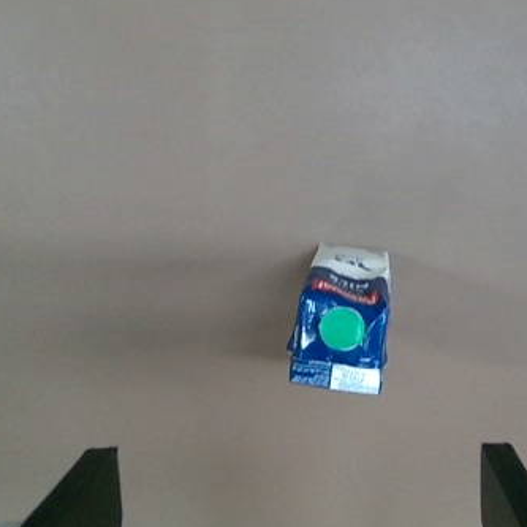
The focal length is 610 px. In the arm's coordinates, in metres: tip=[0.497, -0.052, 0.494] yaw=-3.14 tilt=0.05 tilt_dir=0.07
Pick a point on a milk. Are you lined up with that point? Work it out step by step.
Milk: pixel (341, 326)
Spot straight below the gripper: (347, 232)
Offset right in the image ≈ -0.001 m
Offset up in the image ≈ -0.048 m
Image right, in the arm's axes = (cos(yaw), sin(yaw)) = (cos(-3.14), sin(-3.14)) = (-1.000, -0.002)
Image up, in the arm's axes = (-sin(yaw), cos(yaw)) = (0.002, -1.000)
Move = offset right × image right + offset up × image up = -0.001 × (-1.000, -0.002) + (-0.048) × (0.002, -1.000) = (0.001, 0.048) m
Target = tip + move = (0.497, -0.052) + (0.001, 0.048) = (0.498, -0.004) m
Distance to move = √(0.001² + 0.048²) = 0.048 m
Lined up (within 0.02 m)? 0.048 ≥ 0.02, so no
